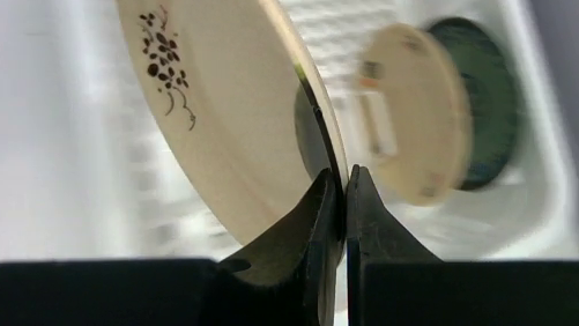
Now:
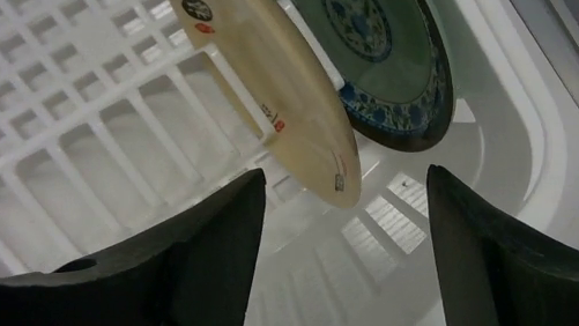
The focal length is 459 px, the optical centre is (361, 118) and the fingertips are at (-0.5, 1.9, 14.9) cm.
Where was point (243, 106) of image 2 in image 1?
[375, 134]
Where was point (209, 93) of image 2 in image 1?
[345, 123]
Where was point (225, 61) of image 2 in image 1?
[383, 104]
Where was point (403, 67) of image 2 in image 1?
[487, 139]
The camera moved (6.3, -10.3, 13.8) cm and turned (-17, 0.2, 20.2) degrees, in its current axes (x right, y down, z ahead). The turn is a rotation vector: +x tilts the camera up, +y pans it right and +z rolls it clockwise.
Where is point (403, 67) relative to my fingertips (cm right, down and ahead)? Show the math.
Match in image 1: (487, 139)
Lens distortion: small
Without the rotation = (487, 139) rotated by (17, -0.2, -20.2) degrees = (466, -44)
Disparity in y = -44 - 67 = -111 px
Pixels from centre = -44 - 118 = -162 px
Depth = (focal length * move down - pixels from centre * move ahead) / disparity = (459 * (-10.3) - (-162) * 13.8) / (-111) = (-4727.7 - (-2235.6)) / (-111) = -2492.1 / (-111) = 22.5 cm
Right of the camera = (x - centre x) * depth / focal length = (403 - 361) * 22.5 / 459 = 2.1 cm
Down from the camera = (y - centre y) * depth / focal length = (67 - 118) * 22.5 / 459 = -2.5 cm
Offset = (right, down, depth) - fingertips = (2.1, -2.5, 22.5) - (-0.5, 1.9, 14.9) = (2.6, -4.4, 7.6) cm
If I closed now, would that point be between the fingertips? no
